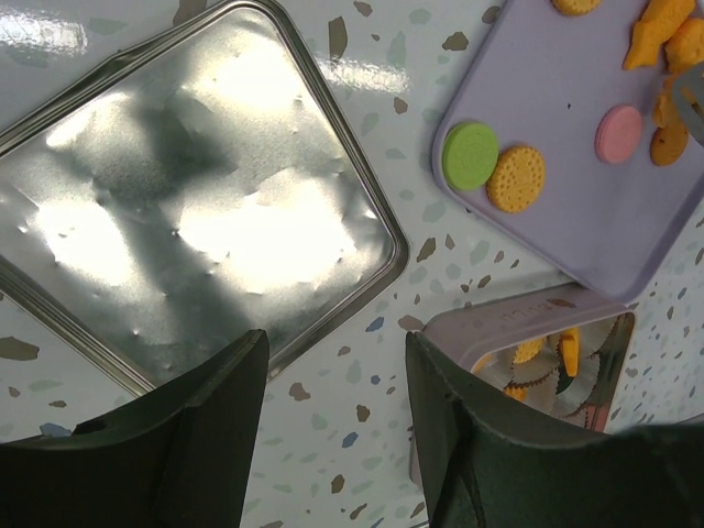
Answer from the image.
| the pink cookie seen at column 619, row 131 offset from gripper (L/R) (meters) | right by 0.216 |
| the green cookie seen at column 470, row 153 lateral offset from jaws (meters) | right by 0.082 |
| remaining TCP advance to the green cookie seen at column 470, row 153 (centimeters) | 16.0 |
